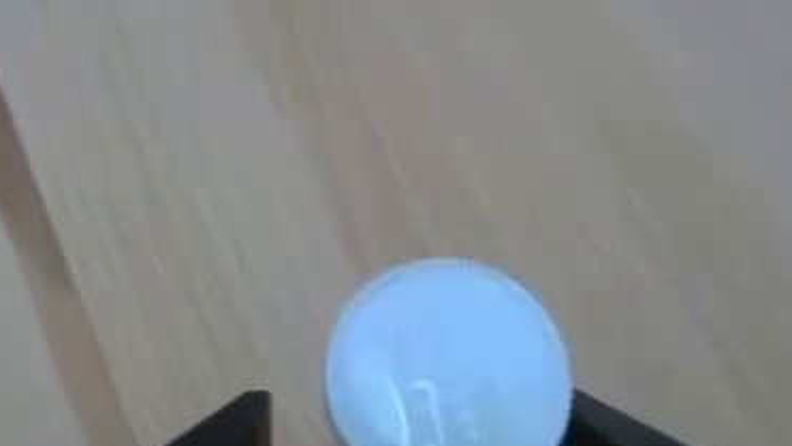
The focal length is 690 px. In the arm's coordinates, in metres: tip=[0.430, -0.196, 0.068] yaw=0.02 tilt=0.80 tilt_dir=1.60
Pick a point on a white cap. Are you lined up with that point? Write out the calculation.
White cap: at (449, 385)
Going straight down, the gripper lands at: (411, 420)
Offset right in the image ≈ 0.001 m
Offset up in the image ≈ -0.006 m (measured in the arm's xy plane; from this camera angle, the point appears above the landing spot)
Image right, in the arm's axes = (cos(yaw), sin(yaw)) = (cos(0.02), sin(0.02)) = (1.000, 0.020)
Image up, in the arm's axes = (-sin(yaw), cos(yaw)) = (-0.020, 1.000)
Move = offset right × image right + offset up × image up = 0.001 × (1.000, 0.020) + (-0.006) × (-0.020, 1.000) = (0.001, -0.006) m
Target = tip + move = (0.430, -0.196) + (0.001, -0.006) = (0.431, -0.202) m
Distance to move = √(0.001² + (-0.006)²) = 0.006 m
Lined up (within 0.02 m)? 0.006 < 0.02, so yes
